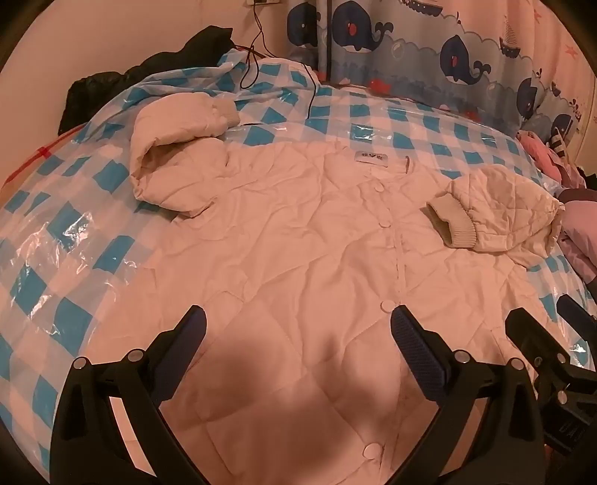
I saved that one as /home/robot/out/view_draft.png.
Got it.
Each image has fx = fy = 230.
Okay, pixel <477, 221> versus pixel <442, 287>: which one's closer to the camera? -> pixel <442, 287>
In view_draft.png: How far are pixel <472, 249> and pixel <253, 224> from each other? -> approx. 32.5cm
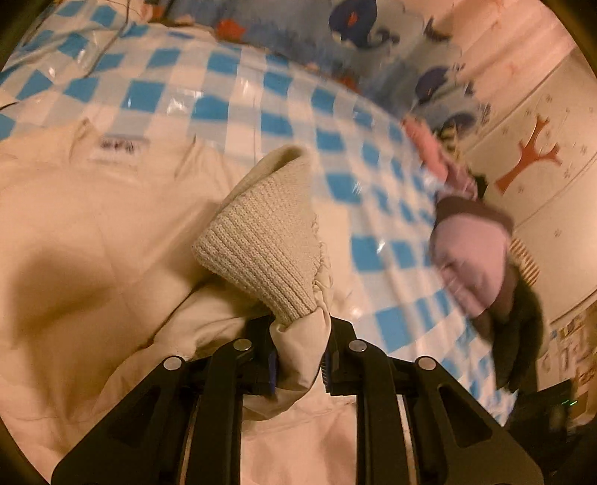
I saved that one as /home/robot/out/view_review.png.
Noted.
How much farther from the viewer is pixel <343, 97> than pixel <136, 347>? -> approx. 33.0cm
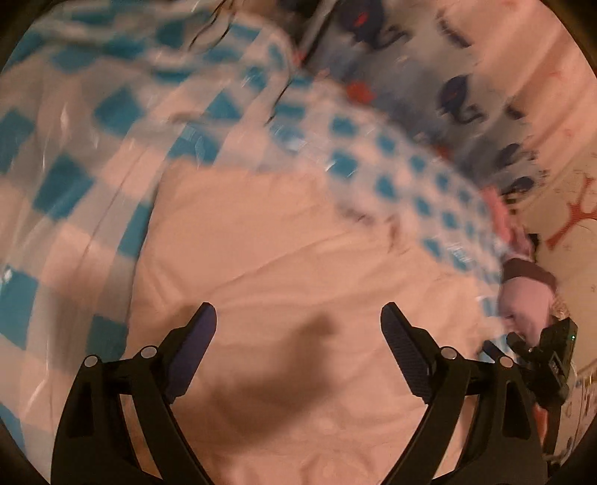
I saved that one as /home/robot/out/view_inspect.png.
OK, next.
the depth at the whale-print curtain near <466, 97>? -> approx. 56.3cm
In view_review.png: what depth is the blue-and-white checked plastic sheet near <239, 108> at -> approx. 29.7cm
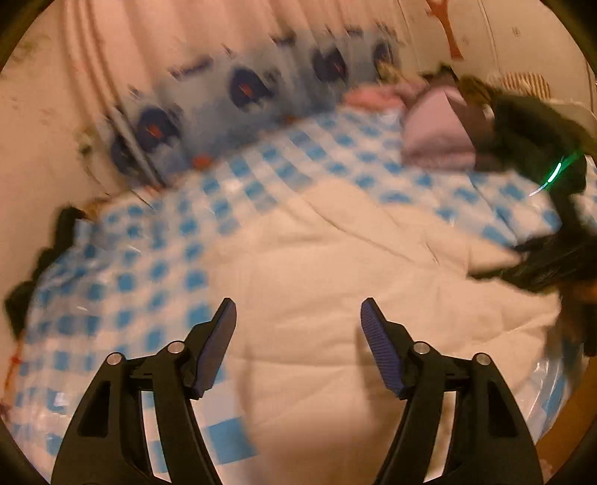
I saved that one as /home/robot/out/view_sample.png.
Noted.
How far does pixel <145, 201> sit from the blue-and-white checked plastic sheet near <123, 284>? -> approx. 36.1cm
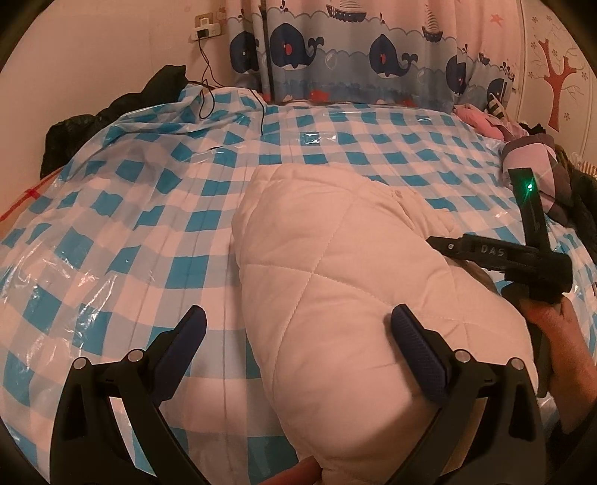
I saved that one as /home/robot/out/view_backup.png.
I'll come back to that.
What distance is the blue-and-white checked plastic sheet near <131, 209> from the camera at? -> approx. 34.1cm
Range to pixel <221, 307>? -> approx. 23.9cm
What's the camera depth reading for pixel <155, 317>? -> approx. 22.2cm
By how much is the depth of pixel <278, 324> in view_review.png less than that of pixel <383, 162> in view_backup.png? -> 47.1cm
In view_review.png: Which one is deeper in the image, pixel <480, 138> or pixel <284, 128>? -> pixel <480, 138>
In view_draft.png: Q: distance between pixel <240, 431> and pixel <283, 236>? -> approx. 21.0cm
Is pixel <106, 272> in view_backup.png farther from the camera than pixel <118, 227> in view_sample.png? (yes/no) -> no
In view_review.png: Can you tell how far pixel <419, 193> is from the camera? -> approx. 55.6cm
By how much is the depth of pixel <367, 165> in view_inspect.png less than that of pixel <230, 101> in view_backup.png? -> 20.3cm
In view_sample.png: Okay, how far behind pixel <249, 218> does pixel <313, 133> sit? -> approx. 16.0cm
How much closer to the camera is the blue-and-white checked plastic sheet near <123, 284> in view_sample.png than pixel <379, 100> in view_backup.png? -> 40.7cm
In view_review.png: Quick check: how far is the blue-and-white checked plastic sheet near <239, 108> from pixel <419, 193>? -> approx. 49.8cm
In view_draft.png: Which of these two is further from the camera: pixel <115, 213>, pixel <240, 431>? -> pixel <115, 213>
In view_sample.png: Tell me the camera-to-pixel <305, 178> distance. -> approx. 60.5cm
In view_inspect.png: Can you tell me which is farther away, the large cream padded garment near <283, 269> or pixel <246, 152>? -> pixel <246, 152>
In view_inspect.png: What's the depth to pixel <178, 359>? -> approx. 7.0cm
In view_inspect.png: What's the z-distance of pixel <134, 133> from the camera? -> approx. 17.6cm
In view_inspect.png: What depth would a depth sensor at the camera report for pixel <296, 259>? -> approx. 21.3cm
